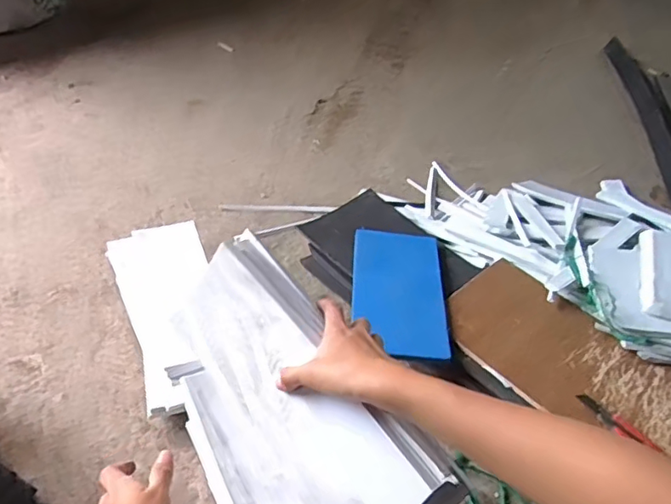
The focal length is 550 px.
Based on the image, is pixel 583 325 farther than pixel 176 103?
No

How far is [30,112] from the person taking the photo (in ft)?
4.642

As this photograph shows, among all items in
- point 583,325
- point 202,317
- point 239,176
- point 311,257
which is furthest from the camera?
point 239,176

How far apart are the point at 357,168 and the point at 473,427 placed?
103.8cm

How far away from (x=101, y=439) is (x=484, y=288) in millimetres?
649

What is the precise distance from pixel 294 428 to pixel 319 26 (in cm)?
189.0

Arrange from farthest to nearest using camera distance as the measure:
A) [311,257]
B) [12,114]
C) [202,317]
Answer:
[12,114], [311,257], [202,317]

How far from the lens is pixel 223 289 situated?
523 millimetres

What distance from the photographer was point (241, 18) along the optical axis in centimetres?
207.4

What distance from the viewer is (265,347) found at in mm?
500

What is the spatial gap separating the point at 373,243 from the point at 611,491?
0.718 m

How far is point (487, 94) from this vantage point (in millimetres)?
1803

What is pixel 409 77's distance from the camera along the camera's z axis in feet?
5.821

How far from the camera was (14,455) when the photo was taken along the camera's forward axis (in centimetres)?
75.5

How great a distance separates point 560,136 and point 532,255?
2.428ft

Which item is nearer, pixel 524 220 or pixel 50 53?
pixel 524 220

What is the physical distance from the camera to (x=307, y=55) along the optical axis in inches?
72.63

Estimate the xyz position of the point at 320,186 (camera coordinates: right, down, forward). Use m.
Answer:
(-0.034, -0.151, 1.279)

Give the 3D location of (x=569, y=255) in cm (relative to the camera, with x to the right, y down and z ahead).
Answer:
(42.0, 0.7, 96.4)

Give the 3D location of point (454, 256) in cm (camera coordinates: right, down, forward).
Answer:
(22.5, 0.9, 102.4)

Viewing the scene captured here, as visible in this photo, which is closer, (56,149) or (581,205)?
(581,205)

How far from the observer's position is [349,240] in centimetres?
102.8

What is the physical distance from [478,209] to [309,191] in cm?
38.1
